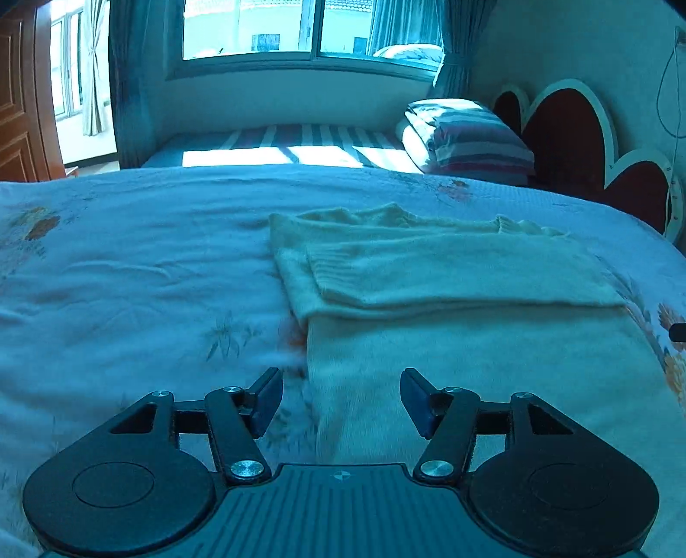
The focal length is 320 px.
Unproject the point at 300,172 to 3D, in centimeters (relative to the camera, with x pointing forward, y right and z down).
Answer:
(40.2, -5.5, -13.9)

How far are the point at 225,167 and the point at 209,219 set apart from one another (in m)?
0.140

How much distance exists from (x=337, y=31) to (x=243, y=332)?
2.362m

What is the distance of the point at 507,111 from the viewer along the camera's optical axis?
1572 millimetres

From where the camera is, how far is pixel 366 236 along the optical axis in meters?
0.299

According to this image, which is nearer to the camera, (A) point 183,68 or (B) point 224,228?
(B) point 224,228

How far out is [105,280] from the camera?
21.4cm

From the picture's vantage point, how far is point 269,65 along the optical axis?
60.45 inches

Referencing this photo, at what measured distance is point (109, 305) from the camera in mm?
195

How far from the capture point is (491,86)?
1613mm

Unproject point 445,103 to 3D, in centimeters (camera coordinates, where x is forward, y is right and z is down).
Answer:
(142.5, 52.2, -90.4)

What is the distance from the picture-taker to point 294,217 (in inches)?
12.26

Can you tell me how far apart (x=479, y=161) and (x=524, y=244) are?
3.534 ft

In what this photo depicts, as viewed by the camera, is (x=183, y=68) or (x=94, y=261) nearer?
(x=94, y=261)

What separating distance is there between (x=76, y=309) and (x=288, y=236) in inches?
7.69

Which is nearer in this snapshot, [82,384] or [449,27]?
[82,384]

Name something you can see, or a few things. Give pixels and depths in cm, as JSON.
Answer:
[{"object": "floral bedspread", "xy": [126, 280], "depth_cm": 21.9}, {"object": "cream knit sweater", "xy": [451, 280], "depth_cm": 25.6}, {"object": "red heart-shaped headboard", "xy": [576, 141], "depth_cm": 107.5}]

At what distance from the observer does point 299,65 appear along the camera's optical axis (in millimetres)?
1558
